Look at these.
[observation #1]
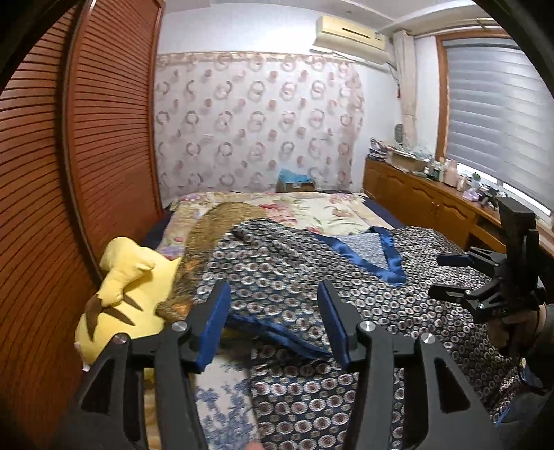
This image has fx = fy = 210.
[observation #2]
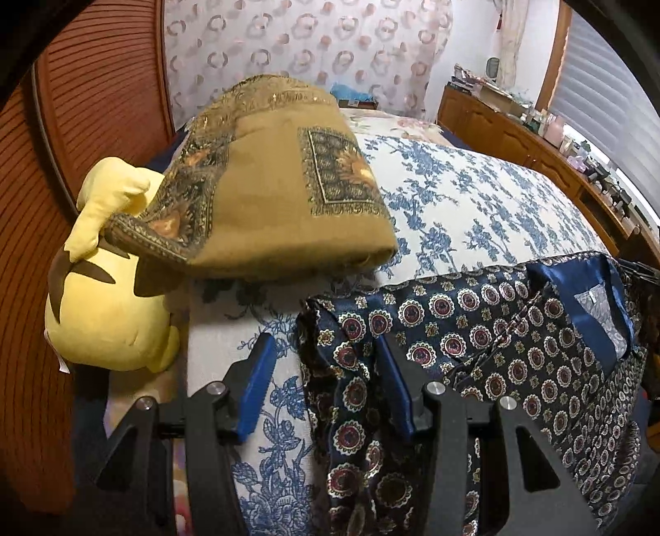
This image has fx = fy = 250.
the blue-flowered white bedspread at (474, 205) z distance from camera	23 cm
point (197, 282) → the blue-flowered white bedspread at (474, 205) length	27 cm
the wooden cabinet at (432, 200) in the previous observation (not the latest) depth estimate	137 cm
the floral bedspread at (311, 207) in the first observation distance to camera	139 cm
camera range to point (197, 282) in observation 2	15 cm
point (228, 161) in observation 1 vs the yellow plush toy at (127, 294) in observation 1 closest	the yellow plush toy at (127, 294) in observation 1
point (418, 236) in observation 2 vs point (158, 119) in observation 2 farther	point (158, 119) in observation 2
